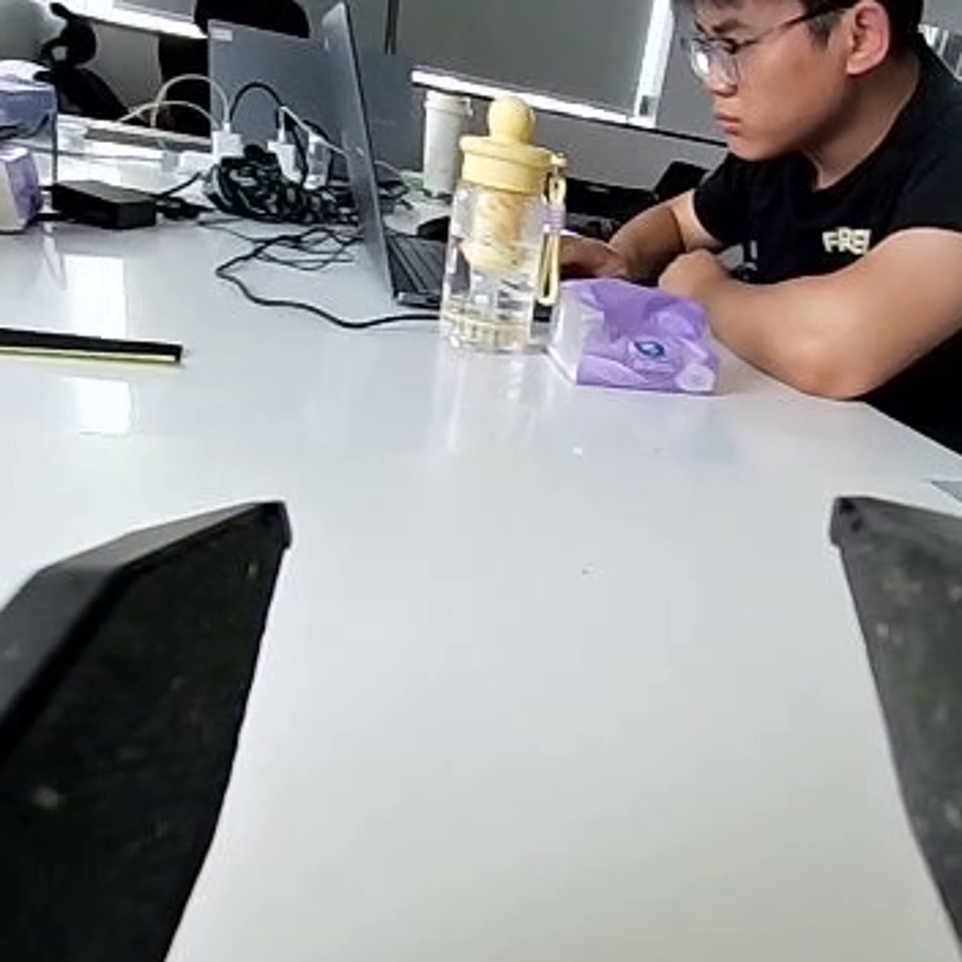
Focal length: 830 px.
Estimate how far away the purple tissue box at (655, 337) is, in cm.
66.3
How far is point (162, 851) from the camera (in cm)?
7.5
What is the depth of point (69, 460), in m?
0.370
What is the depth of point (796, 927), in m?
0.212
